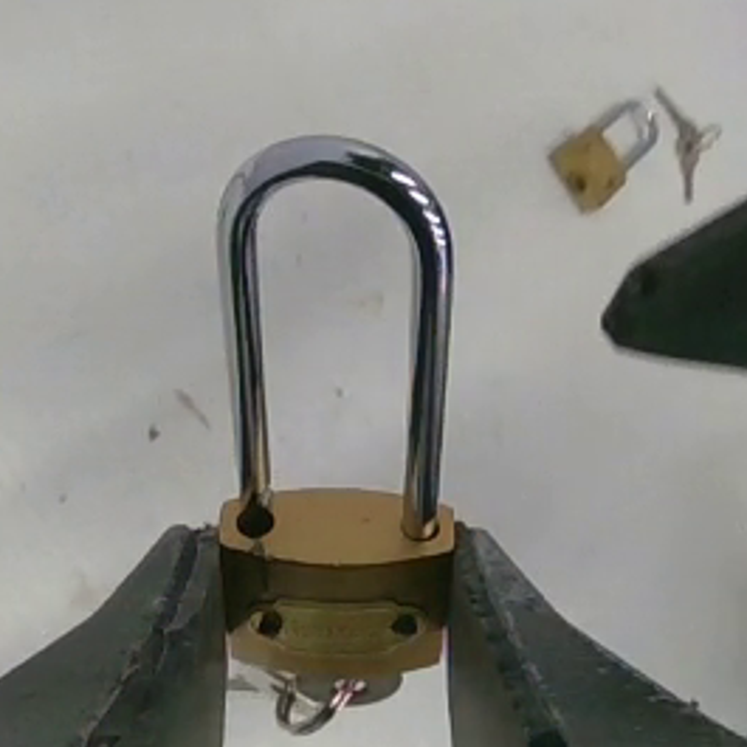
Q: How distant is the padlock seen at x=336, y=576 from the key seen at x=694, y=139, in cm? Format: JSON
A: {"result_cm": 46.5}
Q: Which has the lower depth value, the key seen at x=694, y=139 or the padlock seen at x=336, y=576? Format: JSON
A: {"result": "padlock"}
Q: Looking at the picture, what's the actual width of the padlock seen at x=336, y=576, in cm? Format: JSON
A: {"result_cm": 2.5}
